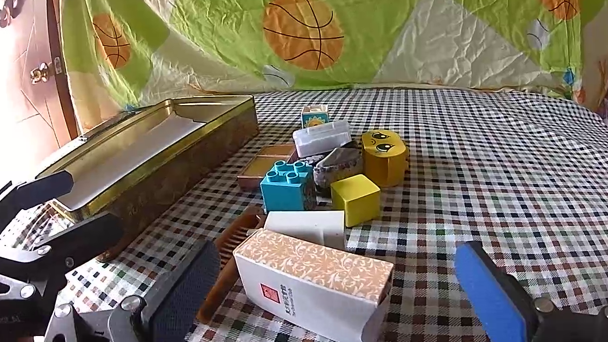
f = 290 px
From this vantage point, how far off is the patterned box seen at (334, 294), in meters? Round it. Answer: 0.11 m
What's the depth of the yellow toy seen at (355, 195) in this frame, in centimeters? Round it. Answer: 20 cm
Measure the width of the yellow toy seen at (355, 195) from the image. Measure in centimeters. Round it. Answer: 4 cm
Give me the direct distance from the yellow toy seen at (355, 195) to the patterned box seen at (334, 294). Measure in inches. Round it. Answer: 4 in
